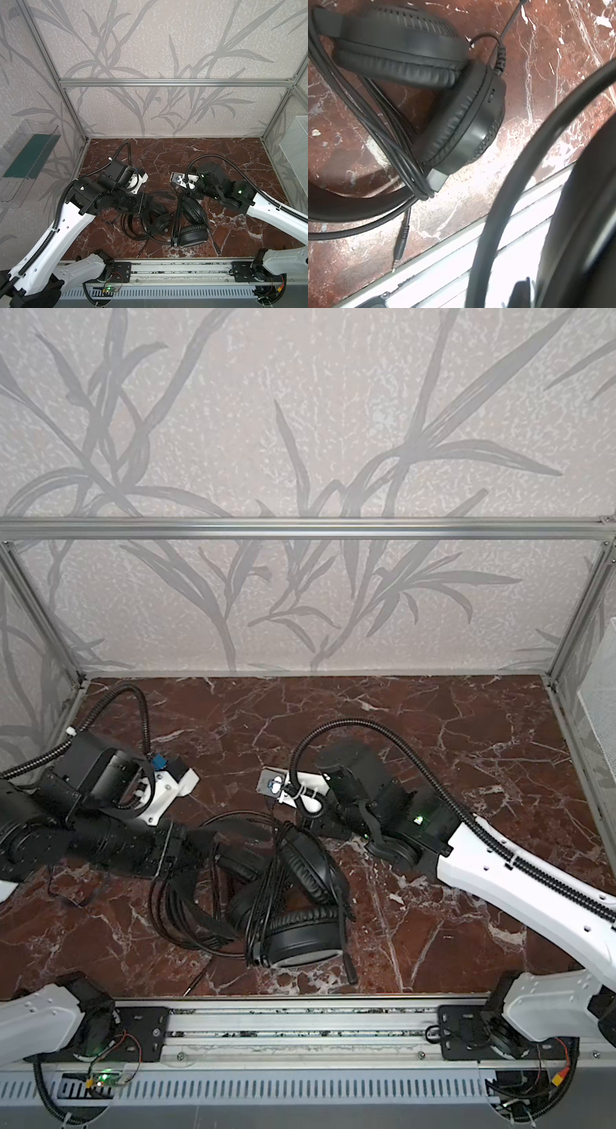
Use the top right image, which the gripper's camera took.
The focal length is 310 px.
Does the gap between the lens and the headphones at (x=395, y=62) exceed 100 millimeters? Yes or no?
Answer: Yes
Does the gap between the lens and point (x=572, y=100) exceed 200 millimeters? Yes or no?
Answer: No
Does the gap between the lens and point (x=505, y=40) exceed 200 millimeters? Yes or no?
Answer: Yes
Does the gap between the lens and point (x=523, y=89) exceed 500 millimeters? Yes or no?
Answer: No
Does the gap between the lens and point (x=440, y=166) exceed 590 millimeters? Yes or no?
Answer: No
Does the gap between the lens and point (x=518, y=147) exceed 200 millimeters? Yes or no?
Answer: Yes
